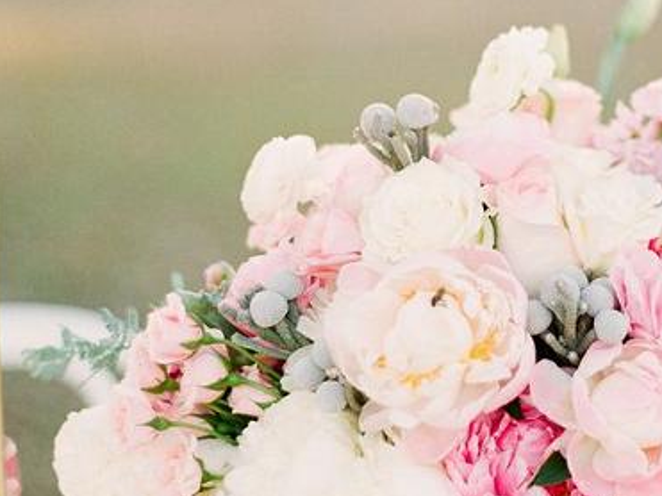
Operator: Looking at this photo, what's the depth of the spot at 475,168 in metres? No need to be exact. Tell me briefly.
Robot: 1.4 meters.
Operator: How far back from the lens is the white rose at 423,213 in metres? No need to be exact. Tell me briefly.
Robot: Roughly 1.4 meters from the viewpoint.
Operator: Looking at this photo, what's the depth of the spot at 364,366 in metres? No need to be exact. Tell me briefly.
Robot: Approximately 1.4 meters.
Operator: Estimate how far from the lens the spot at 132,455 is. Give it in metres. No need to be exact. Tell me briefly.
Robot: 1.5 meters from the camera.
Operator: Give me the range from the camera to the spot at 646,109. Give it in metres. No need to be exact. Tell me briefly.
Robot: About 1.5 meters from the camera.
